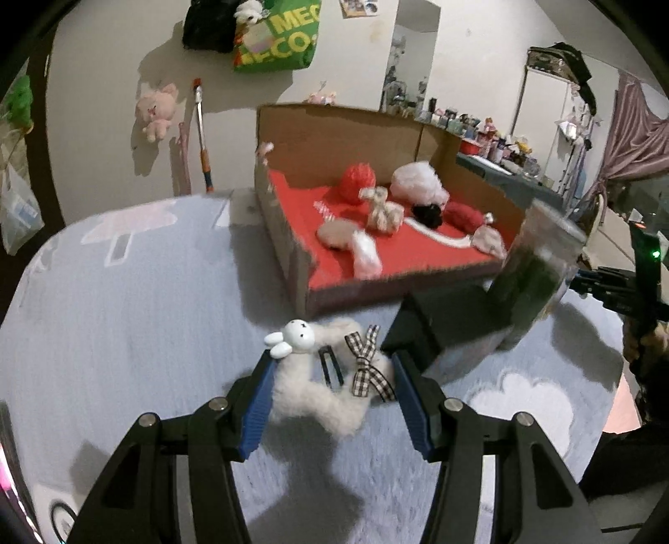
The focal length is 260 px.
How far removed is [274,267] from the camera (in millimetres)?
237

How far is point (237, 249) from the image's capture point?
0.817ft

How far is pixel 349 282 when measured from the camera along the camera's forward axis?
0.175 m

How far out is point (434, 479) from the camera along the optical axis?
11.5cm

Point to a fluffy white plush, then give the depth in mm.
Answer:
(312, 402), 99 mm

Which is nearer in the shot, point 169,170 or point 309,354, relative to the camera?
point 309,354

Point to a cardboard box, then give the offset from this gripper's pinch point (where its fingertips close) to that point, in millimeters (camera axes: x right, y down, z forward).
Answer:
(335, 130), offset (0, -277, 205)

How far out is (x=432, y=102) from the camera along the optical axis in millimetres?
1139

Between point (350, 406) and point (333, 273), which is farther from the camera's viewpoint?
point (333, 273)

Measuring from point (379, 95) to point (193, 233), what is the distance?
130.0 centimetres

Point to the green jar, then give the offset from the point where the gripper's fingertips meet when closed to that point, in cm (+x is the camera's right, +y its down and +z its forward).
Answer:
[535, 268], offset (15.2, -5.1, 2.0)

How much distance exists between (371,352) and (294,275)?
0.090 metres

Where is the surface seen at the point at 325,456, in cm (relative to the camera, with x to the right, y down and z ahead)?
(-0.5, 9.4, 12.4)

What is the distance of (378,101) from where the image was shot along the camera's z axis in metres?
1.074

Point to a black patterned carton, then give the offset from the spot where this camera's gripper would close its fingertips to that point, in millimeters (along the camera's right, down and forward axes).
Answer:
(452, 310), offset (66, -23, 3)

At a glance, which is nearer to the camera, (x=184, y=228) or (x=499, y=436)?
(x=499, y=436)

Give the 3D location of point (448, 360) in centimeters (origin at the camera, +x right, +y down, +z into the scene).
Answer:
(6.2, 3.8, 12.6)

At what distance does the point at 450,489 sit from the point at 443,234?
1.127 feet

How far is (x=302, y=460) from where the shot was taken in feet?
0.394

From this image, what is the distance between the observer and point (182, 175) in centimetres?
96.3

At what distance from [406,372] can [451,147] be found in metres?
0.476
